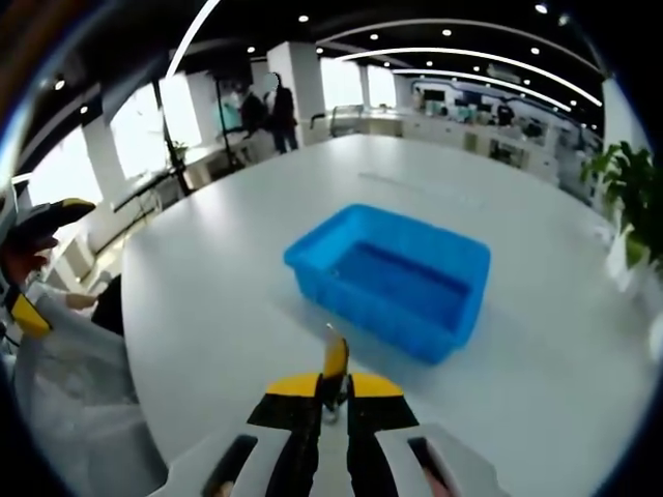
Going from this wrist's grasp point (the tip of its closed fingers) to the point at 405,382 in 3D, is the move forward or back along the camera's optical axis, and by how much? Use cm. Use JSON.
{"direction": "forward", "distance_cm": 2.4}

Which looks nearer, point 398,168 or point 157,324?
point 157,324

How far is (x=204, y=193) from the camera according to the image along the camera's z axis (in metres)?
0.578

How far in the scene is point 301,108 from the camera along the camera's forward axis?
2.999 meters

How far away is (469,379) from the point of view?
0.139m

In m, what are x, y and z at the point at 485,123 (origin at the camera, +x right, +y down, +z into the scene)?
(3.242, -3.004, 3.133)

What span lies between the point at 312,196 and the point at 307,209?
0.057 m

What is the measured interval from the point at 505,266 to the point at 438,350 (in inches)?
7.28

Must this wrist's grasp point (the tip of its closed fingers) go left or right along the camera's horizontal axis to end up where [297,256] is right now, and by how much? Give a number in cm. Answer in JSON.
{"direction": "left", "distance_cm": 4.0}

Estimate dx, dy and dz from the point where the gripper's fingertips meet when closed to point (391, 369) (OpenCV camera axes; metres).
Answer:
(0.042, 0.025, 0.035)

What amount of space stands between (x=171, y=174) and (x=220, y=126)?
1.105 m

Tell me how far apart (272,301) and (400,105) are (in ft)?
20.807

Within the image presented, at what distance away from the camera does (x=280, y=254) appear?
29.0 cm

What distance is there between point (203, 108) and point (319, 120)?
1.991 meters

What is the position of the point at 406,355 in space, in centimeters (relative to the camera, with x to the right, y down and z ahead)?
(6.1, 7.8, 16.7)

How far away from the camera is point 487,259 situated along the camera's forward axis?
16.9 centimetres

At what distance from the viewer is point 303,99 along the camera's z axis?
9.587 ft

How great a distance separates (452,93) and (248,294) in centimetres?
560.5

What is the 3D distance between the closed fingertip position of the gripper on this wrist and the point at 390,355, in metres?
0.064

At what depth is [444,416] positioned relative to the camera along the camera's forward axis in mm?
121

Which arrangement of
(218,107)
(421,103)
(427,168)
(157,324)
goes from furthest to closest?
(421,103)
(218,107)
(427,168)
(157,324)

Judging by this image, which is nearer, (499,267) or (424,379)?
(424,379)

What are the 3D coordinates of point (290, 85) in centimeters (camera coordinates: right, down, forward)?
(-68.5, -279.3, 254.1)

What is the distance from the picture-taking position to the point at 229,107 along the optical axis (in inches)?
47.84

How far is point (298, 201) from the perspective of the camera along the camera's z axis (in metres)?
0.413

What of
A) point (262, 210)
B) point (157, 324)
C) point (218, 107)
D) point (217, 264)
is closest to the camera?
point (157, 324)

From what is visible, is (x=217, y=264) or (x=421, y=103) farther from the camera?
(x=421, y=103)
